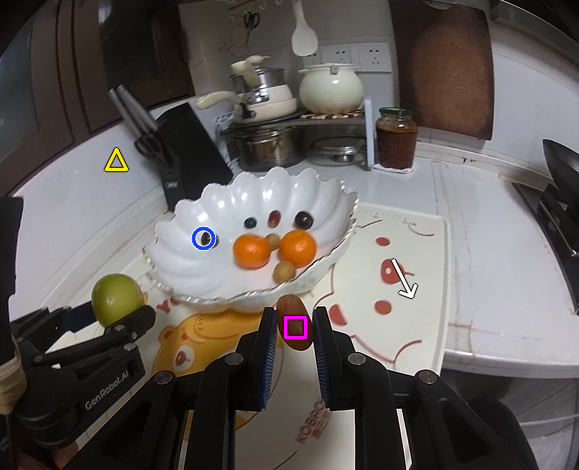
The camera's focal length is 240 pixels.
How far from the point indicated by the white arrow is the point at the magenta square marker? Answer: ~186 millimeters
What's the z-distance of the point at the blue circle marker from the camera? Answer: ~343 millimeters
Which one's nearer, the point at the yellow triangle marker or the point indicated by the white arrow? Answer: the point indicated by the white arrow
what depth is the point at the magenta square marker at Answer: ~105 millimeters
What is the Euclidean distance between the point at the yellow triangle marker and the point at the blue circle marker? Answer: ~310 millimeters
